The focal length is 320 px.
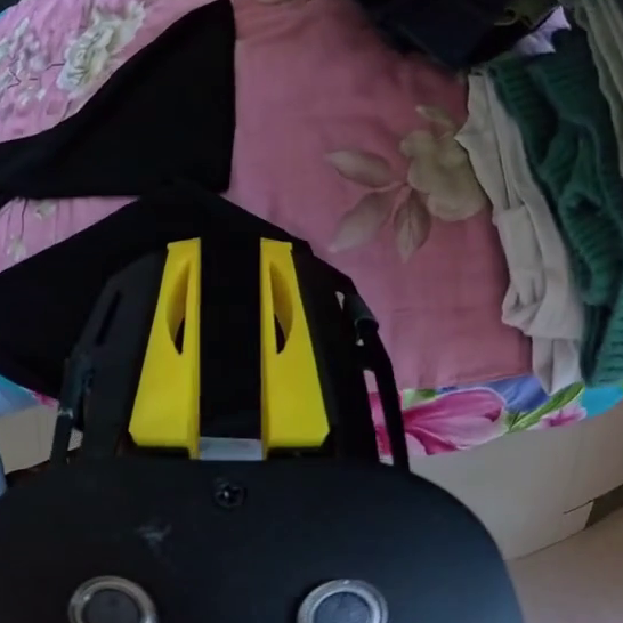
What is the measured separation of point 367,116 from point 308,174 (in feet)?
0.251

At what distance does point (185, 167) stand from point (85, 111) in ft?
0.576

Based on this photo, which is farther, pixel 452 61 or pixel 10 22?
pixel 10 22

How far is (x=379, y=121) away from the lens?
0.819ft

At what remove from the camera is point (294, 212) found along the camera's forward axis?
255mm

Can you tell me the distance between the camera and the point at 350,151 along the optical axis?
25.1 cm

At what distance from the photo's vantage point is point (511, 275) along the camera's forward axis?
0.711 ft

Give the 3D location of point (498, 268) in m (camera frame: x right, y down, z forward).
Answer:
(0.152, -0.027, 0.243)

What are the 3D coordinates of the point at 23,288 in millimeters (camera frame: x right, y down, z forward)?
(-333, -11, 276)

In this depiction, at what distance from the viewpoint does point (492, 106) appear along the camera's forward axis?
0.225 meters

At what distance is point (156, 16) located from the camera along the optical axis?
0.890ft

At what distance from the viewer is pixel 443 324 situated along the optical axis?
253mm

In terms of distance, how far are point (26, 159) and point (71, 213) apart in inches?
5.19

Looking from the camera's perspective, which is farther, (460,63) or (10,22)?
(10,22)

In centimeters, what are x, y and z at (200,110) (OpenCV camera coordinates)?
(-10.2, -19.5, 25.8)

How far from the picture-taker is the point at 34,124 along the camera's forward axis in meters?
0.294

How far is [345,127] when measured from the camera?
25.1 centimetres

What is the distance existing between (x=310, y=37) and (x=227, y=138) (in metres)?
0.148

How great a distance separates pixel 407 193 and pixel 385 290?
0.260ft

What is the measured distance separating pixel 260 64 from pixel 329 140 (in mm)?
118
